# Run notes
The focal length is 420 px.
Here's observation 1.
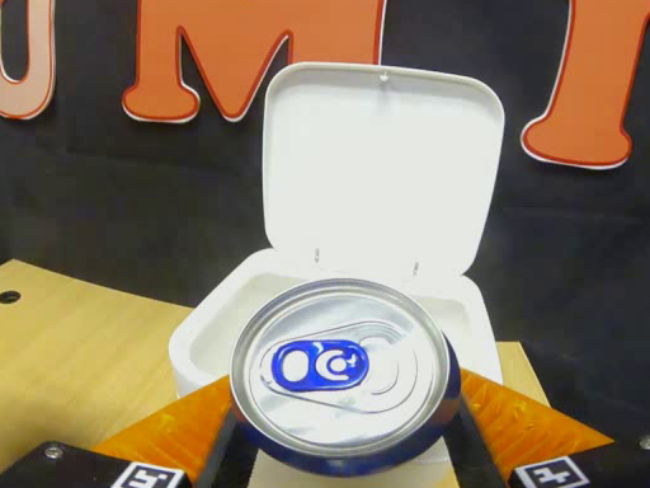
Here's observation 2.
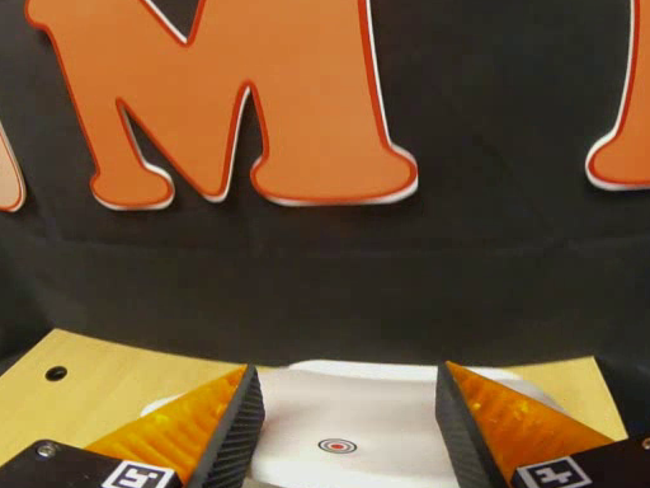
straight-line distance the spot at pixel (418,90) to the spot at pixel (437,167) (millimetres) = 75
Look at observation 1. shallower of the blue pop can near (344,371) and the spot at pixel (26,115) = blue pop can near (344,371)
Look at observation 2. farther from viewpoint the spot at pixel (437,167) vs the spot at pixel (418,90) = spot at pixel (437,167)
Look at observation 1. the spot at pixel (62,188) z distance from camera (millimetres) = 576
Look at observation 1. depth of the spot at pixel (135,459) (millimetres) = 84
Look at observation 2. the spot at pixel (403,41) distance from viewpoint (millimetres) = 253
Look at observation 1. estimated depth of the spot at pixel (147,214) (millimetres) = 570
